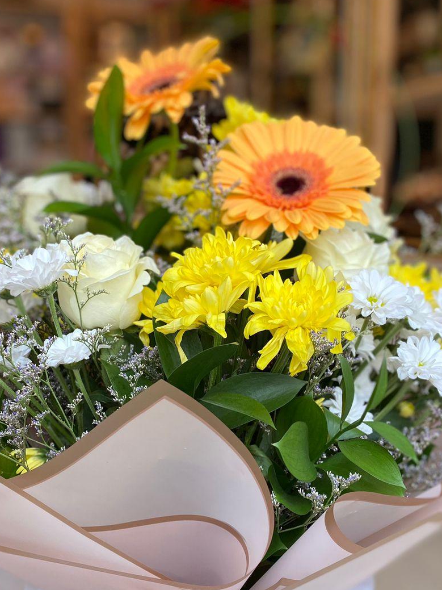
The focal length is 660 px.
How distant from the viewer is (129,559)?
1.21 ft

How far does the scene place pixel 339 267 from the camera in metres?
0.44

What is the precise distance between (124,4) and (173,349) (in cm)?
542

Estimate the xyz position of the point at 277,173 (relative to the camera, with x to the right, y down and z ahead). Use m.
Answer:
(0.04, -0.08, 0.45)

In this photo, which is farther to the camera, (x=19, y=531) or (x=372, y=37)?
(x=372, y=37)

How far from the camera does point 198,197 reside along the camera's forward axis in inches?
19.1

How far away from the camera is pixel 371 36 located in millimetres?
2123

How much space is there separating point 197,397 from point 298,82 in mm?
2511

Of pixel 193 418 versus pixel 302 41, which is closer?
pixel 193 418

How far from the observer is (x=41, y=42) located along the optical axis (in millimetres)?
4324

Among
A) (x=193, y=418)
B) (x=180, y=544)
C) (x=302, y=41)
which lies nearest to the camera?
(x=193, y=418)

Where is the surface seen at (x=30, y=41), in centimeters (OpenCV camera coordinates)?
(-124, -164, 430)

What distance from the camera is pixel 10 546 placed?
400 mm

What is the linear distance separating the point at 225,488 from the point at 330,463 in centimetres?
8

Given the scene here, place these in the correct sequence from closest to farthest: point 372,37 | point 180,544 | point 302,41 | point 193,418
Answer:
point 193,418
point 180,544
point 372,37
point 302,41

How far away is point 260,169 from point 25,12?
436cm

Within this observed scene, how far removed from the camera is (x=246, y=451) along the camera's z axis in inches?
13.8

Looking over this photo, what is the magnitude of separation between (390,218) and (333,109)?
196 cm

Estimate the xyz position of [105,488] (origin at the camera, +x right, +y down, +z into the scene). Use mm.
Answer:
(-66, 110, 376)

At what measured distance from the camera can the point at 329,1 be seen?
2398 millimetres

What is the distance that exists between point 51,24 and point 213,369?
4.48 m

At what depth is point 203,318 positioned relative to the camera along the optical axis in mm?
375

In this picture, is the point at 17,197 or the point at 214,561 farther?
the point at 17,197
